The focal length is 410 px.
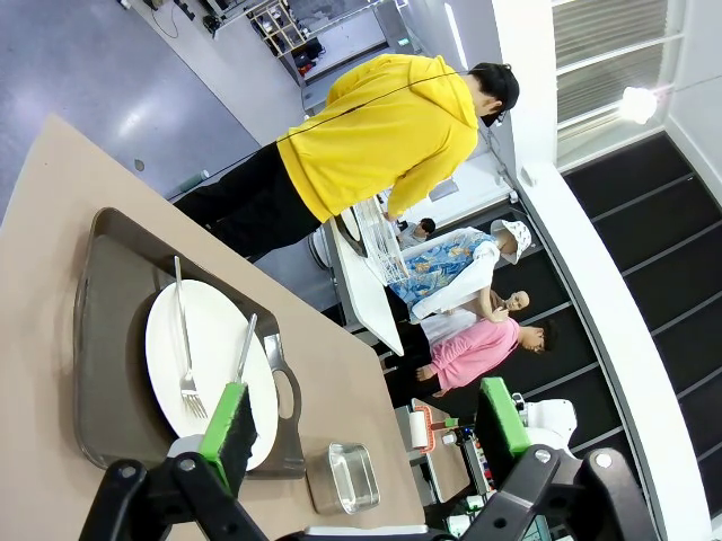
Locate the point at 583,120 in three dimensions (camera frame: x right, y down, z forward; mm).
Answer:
(2286, -1601, 3540)

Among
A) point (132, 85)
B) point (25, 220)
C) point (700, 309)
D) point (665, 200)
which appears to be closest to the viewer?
point (25, 220)

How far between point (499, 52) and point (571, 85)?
1.05 meters

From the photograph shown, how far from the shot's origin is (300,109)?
536.2cm

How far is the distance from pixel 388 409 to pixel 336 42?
521.7 centimetres

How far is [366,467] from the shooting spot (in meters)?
0.75

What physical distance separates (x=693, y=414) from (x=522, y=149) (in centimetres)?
301.5

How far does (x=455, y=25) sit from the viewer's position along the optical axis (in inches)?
123.89

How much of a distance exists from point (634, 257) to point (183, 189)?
3771mm

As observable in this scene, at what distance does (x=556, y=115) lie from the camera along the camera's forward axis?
3.54 meters

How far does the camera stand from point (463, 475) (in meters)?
2.57

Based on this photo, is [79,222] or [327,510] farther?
[327,510]

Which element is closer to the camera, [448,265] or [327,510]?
[327,510]

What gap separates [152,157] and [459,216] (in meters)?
3.22

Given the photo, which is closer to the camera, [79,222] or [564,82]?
[79,222]

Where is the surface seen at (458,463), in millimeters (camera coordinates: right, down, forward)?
(689, 1307, 2605)

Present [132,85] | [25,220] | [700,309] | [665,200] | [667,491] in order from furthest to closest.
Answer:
[665,200] → [700,309] → [667,491] → [132,85] → [25,220]

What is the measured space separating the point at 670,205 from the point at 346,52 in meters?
4.47

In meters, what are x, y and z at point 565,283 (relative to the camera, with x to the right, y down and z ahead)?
(1.990, 0.065, 3.626)

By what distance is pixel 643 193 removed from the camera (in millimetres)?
3392

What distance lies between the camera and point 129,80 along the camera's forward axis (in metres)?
1.90

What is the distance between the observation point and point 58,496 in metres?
0.23

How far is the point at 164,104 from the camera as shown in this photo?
2.19 meters
